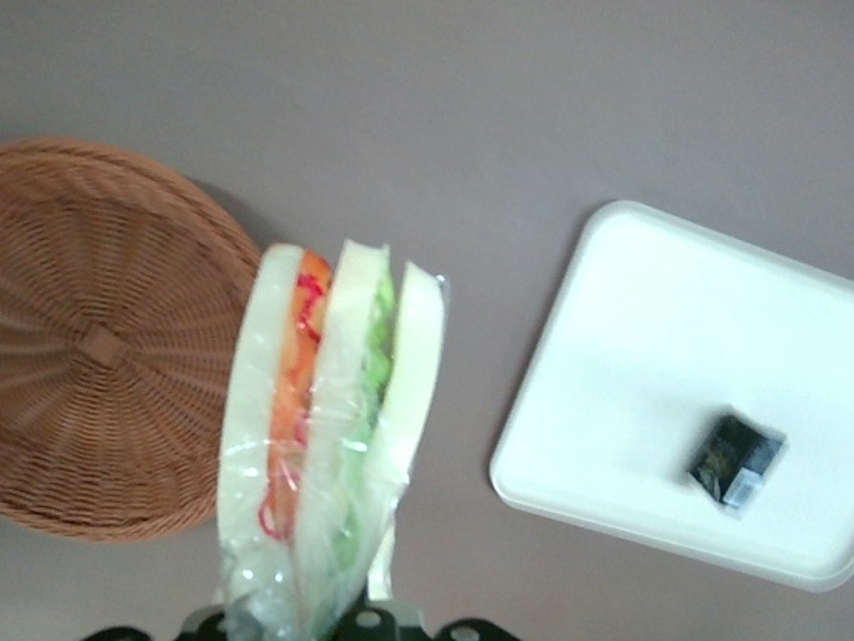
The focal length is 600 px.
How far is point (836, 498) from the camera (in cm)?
55.1
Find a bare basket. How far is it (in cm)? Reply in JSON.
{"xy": [66, 329], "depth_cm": 45.7}
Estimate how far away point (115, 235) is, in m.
0.436
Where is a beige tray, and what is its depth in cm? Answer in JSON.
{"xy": [635, 414], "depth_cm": 51.3}
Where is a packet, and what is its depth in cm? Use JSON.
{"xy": [736, 458], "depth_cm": 48.8}
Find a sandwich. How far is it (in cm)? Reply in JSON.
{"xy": [327, 446], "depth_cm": 12.6}
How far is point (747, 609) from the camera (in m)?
0.584
